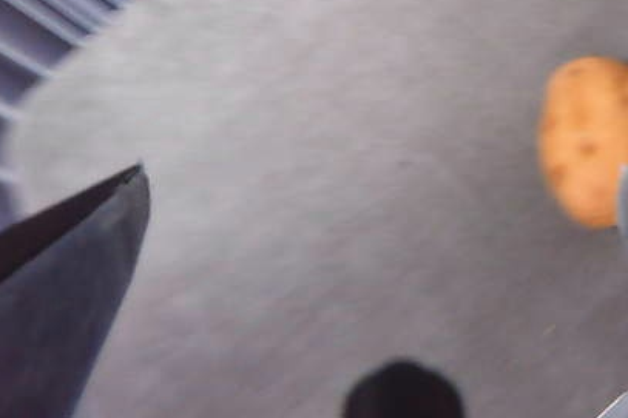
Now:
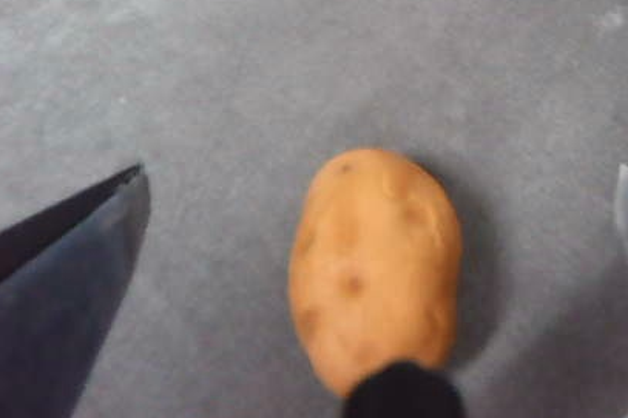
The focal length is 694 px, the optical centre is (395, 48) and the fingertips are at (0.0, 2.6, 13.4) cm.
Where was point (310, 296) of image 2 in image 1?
[557, 157]
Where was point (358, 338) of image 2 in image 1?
[596, 182]
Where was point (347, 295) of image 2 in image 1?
[585, 155]
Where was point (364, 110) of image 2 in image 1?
[584, 29]
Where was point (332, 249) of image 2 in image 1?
[571, 126]
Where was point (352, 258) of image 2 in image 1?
[587, 131]
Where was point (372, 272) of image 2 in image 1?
[602, 139]
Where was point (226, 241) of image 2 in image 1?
[486, 131]
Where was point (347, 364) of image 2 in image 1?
[589, 199]
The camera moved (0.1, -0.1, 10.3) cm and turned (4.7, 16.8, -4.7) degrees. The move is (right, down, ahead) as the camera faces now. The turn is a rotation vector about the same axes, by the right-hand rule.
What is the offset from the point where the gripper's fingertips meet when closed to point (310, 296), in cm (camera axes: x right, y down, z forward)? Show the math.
In image 1: (557, 157)
Lens distortion: small
Corrected for the turn = (557, 157) rotated by (-4.7, -16.8, 4.7) degrees = (340, 218)
Parallax in y = 218 - 296 = -78 px
Pixels from centre = 218 - 48 = 170 px
Depth = (focal length · move down - pixels from centre · move ahead) / parallax = (694 · (-0.1) - 170 · 10.3) / (-78) = (-69.4 - 1751) / (-78) = -1820.4 / (-78) = 23.3 cm
Right of the camera = (x - centre x) · depth / focal length = (310 - 395) · 23.3 / 694 = -2.9 cm
Down from the camera = (y - centre y) · depth / focal length = (296 - 48) · 23.3 / 694 = 8.3 cm
From the fingertips = (right, down, depth) - fingertips = (-2.9, 8.3, 23.3) - (0.0, 2.6, 13.4) = (-2.9, 5.7, 9.9) cm
Would closing now pinch that exact spot? no
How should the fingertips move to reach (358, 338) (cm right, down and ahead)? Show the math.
In image 1: (596, 182)
Lens distortion: small
Corrected for the turn = (596, 182) rotated by (-4.7, -16.8, 4.7) degrees = (375, 244)
Parallax in y = 244 - 338 = -94 px
Pixels from centre = 244 - 48 = 196 px
Depth = (focal length · move down - pixels from centre · move ahead) / parallax = (694 · (-0.1) - 196 · 10.3) / (-94) = (-69.4 - 2018.8) / (-94) = -2088.2 / (-94) = 22.2 cm
Right of the camera = (x - centre x) · depth / focal length = (358 - 395) · 22.2 / 694 = -1.2 cm
Down from the camera = (y - centre y) · depth / focal length = (338 - 48) · 22.2 / 694 = 9.3 cm
From the fingertips = (right, down, depth) - fingertips = (-1.2, 9.3, 22.2) - (0.0, 2.6, 13.4) = (-1.2, 6.7, 8.8) cm
Would closing now pinch that exact spot? no
